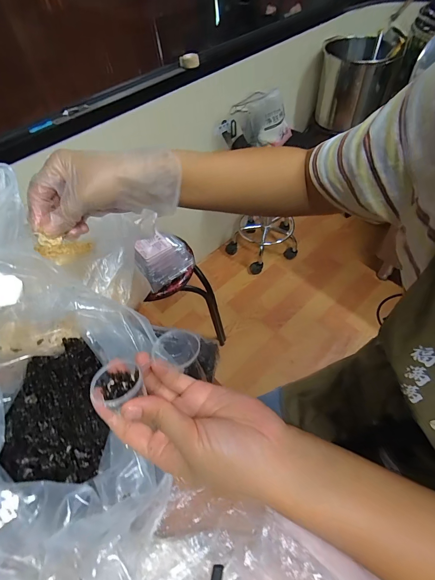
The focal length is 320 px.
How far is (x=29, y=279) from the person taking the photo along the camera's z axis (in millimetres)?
295

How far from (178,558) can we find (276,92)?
1.27m

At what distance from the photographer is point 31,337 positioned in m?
0.38

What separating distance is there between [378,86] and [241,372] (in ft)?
4.67

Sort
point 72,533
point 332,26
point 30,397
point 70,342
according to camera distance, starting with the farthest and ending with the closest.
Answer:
point 332,26 → point 70,342 → point 30,397 → point 72,533

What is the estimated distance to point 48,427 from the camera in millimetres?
353

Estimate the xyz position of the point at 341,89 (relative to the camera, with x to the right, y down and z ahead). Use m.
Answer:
(0.601, -0.974, 1.541)

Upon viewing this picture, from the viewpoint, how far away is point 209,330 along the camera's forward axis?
1385 millimetres

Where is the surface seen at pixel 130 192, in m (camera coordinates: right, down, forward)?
(-0.088, -0.099, 0.323)

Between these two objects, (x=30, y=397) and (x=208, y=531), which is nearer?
(x=208, y=531)

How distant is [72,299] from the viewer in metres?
0.31

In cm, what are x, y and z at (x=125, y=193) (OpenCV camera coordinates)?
(-9.3, -9.8, 32.1)

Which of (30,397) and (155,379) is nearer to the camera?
(155,379)

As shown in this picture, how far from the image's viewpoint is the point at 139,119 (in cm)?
101.7

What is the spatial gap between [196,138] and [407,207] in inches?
44.16

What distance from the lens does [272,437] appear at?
9.19 inches

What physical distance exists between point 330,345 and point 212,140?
3.299 ft

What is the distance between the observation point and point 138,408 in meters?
0.23

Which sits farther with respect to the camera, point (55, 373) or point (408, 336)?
point (55, 373)

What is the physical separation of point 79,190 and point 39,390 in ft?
0.75

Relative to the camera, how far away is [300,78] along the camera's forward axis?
159.1 centimetres

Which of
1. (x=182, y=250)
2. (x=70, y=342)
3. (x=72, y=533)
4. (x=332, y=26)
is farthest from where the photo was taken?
(x=332, y=26)

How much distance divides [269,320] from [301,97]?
3.872 feet
